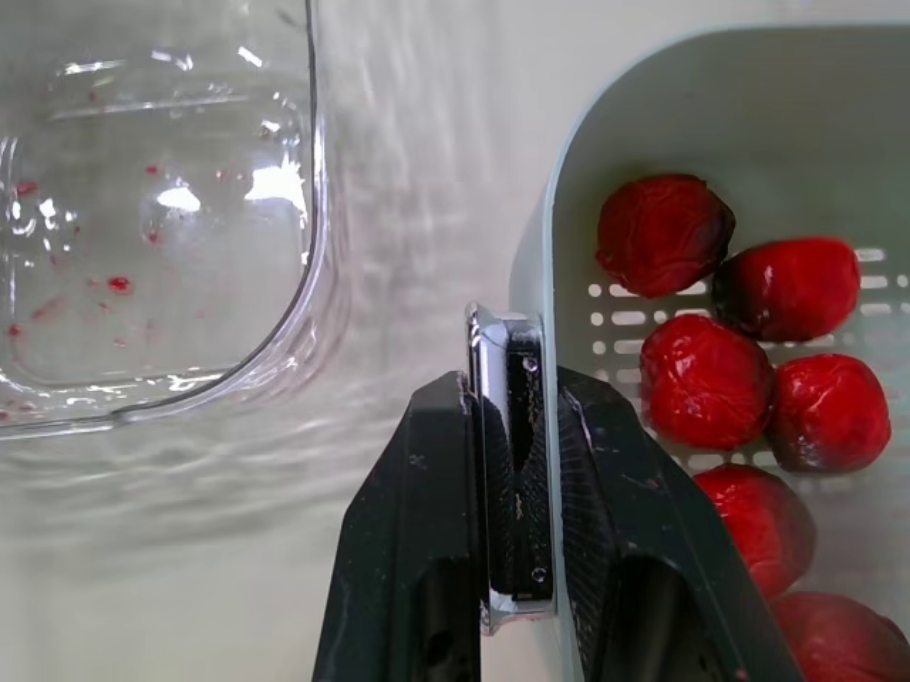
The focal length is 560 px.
the glossy round cherry at (664, 228) real width:
2.8 centimeters
depth reading for the glossy round cherry at (664, 228):
12.3 centimeters
